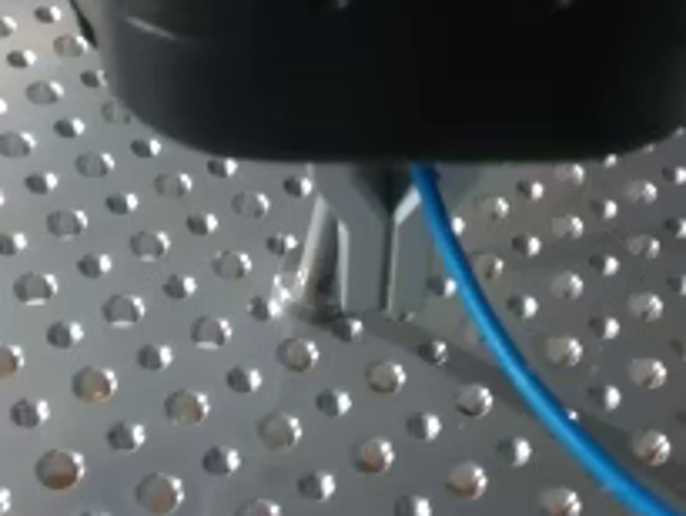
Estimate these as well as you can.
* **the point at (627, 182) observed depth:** 28.1 cm.
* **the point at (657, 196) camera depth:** 27.9 cm.
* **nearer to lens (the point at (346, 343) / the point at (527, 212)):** The point at (346, 343).
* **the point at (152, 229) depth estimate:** 24.0 cm.
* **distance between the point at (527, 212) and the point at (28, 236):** 12.5 cm.
